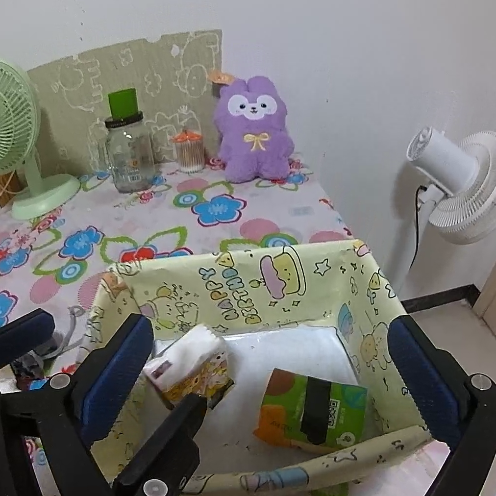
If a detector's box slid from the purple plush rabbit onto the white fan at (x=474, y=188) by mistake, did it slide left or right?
Right.
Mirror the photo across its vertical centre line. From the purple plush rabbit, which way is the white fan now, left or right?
Left.
